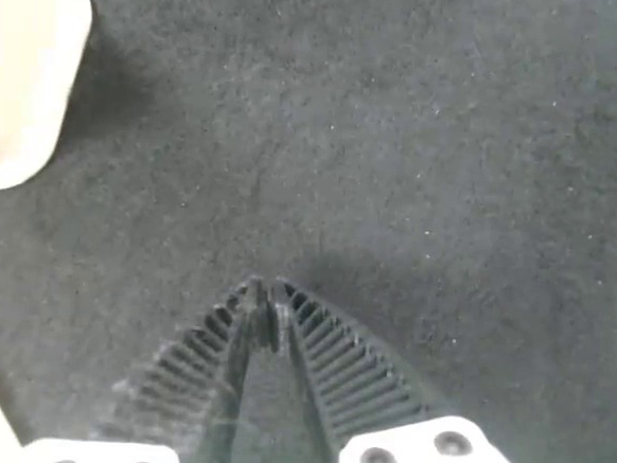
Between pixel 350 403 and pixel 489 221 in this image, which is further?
pixel 489 221

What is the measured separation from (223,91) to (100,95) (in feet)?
0.123

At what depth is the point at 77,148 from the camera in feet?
0.479

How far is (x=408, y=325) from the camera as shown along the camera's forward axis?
0.480 ft

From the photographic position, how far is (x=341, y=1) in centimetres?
15.2

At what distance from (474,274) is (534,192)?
32 millimetres

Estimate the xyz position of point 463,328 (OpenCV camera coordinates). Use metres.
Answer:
(0.047, 0.030, 0.147)

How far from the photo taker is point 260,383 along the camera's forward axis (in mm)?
143

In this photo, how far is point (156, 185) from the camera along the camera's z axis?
0.146 meters

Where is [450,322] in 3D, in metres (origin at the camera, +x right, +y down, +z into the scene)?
(0.043, 0.028, 0.147)

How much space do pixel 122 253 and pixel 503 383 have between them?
4.76 inches

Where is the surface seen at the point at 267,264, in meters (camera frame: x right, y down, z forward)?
(-0.012, 0.010, 0.146)

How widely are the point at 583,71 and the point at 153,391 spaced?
0.509 ft

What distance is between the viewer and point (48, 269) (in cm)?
14.3

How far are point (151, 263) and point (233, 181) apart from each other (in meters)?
0.035

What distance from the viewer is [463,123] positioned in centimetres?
15.1

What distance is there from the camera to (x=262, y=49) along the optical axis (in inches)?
5.92

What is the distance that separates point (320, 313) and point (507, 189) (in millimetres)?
77

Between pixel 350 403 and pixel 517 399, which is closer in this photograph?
pixel 350 403

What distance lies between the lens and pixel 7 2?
0.144 m

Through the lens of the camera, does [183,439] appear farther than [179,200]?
No
